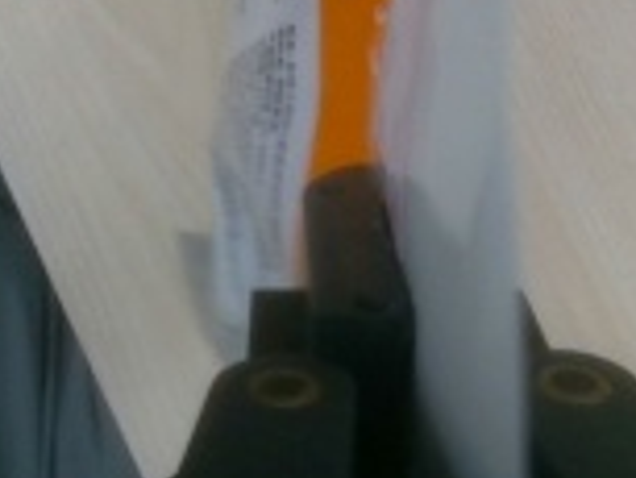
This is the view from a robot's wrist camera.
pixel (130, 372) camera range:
25.9 centimetres
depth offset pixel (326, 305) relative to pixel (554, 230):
-15.1 centimetres
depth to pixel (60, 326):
35.5 centimetres
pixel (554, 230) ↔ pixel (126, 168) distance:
11.8 centimetres
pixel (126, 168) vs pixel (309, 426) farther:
pixel (126, 168)
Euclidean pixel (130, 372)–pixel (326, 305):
18.7 centimetres
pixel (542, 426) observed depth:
7.0 centimetres
